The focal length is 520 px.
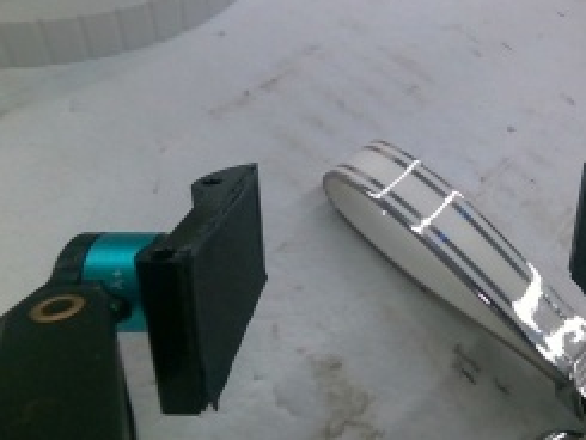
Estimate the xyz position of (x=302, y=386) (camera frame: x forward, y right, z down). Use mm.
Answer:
(116, 3, 36)

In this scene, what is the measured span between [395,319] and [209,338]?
2.42 inches

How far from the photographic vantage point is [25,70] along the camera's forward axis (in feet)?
0.528

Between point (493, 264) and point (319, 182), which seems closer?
point (493, 264)

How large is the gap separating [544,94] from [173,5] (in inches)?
5.13

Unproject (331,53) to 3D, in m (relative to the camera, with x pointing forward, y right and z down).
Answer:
(0.177, 0.013, -0.057)

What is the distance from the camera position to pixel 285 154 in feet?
0.497

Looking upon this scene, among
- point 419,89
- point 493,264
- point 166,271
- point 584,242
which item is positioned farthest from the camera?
point 419,89

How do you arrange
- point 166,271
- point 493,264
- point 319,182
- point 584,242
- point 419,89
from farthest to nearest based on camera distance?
point 419,89, point 319,182, point 493,264, point 584,242, point 166,271

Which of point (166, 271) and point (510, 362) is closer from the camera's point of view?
point (166, 271)

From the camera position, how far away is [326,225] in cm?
13.9

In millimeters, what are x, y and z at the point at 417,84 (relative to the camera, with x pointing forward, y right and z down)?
(172, 43, -46)

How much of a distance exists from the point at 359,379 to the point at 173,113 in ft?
0.301

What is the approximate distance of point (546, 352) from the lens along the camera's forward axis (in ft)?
0.356

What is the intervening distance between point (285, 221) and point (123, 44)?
79mm

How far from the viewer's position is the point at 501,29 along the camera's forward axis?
19.4 centimetres

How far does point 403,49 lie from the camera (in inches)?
7.14

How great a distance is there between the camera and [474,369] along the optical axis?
12.0 centimetres

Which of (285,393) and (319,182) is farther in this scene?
(319,182)

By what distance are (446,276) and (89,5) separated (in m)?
0.129

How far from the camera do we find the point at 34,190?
0.458 feet

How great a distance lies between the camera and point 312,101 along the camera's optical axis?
0.536ft

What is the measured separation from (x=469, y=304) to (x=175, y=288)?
0.072m
